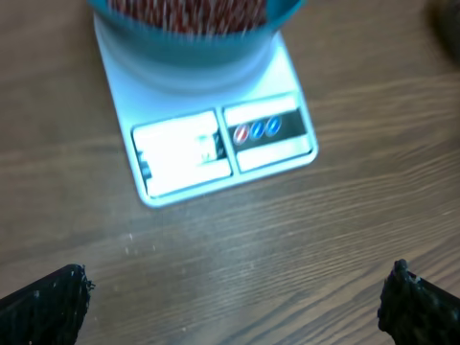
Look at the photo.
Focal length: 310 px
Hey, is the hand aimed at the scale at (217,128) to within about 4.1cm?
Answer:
yes
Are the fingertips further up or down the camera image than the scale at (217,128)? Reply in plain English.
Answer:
In the camera image, the fingertips appear further down.
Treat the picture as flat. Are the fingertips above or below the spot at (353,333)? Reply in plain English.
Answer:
The fingertips appear above the spot at (353,333) in the picture.
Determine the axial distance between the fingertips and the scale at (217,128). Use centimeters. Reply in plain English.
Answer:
I'd say 17.1cm.
